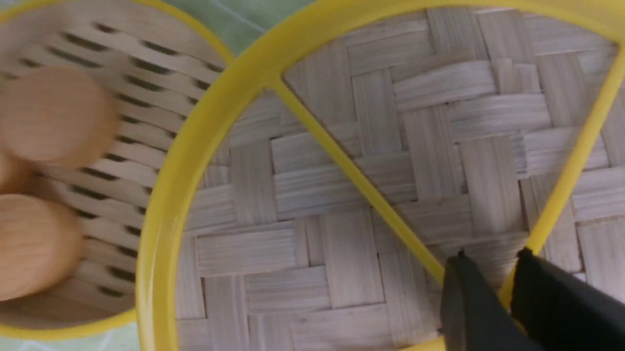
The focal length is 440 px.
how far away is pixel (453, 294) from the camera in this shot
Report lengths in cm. Maybe 10.4 centimetres.
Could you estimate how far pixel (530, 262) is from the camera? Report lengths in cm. 11.2 centimetres from the camera.
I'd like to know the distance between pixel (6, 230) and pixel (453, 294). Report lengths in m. I'd say 0.254 metres.
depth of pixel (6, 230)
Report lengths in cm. Looks like 25.1 centimetres.
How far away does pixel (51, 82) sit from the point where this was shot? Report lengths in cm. Approximately 27.8 centimetres.
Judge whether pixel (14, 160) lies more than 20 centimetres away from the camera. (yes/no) Yes.
